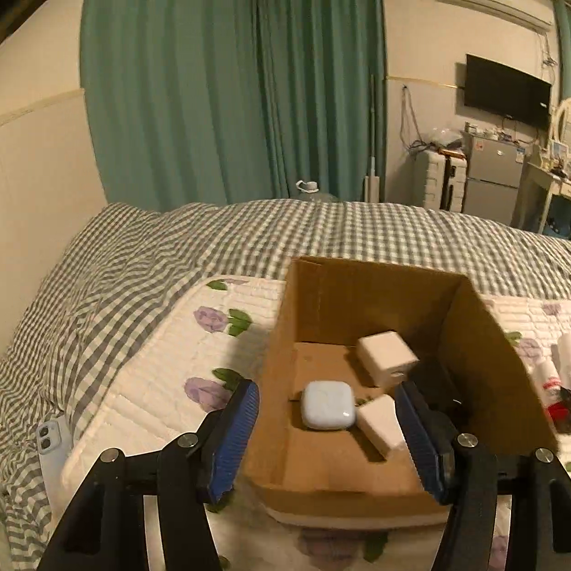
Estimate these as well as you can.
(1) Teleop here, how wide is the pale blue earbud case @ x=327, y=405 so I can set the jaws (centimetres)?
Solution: Roughly 5.0 cm
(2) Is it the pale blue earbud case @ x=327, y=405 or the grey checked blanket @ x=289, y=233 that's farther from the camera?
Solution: The grey checked blanket
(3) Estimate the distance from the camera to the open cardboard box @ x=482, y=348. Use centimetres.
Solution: Roughly 23.0 cm
